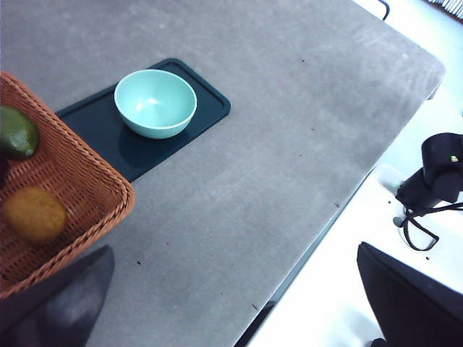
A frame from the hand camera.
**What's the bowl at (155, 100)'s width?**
0.120 m

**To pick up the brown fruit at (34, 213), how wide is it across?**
0.067 m

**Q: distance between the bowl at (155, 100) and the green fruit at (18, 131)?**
0.209 m

